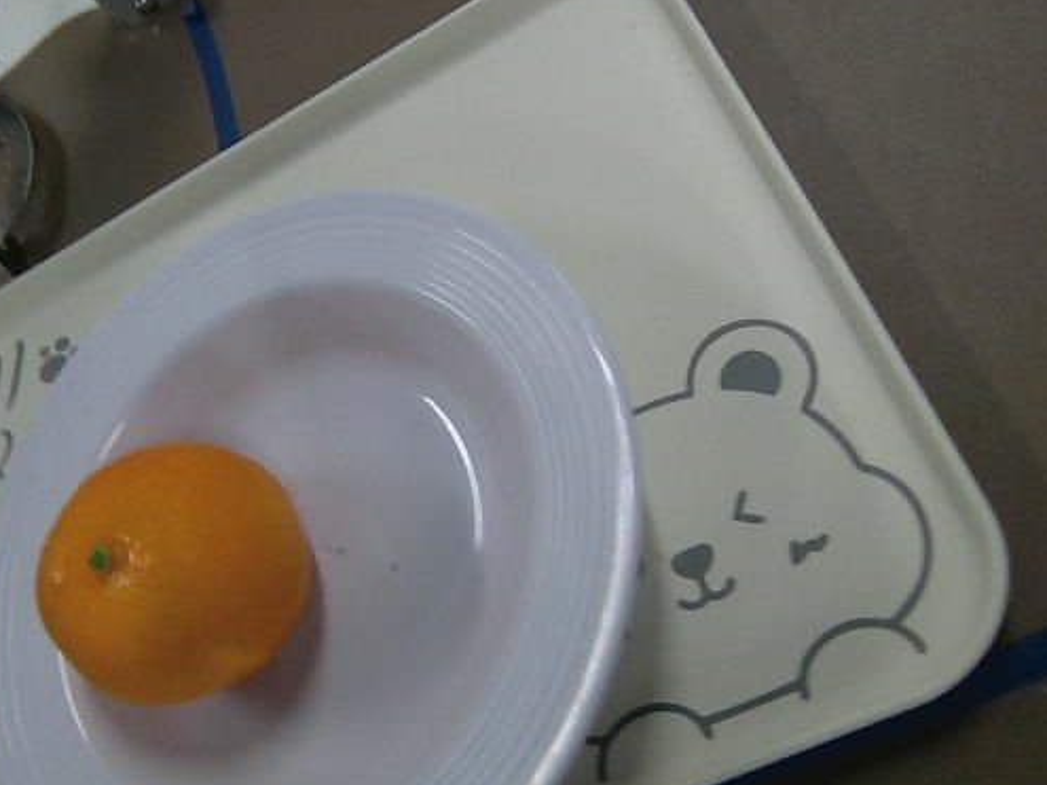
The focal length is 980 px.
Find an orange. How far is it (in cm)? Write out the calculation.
Position in the image: (176, 568)
Endpoints: (128, 455), (216, 691)
Span in pixels = sqrt((216 - 128)**2 + (691 - 455)**2) = 252 px
Physical span ~ 6.4 cm
Depth = focal length * physical span / span in pixels = 980 * 6.4 / 252 = 24.9 cm
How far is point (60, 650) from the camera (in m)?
0.241
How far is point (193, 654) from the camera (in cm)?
23.3
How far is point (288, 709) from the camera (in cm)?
26.1
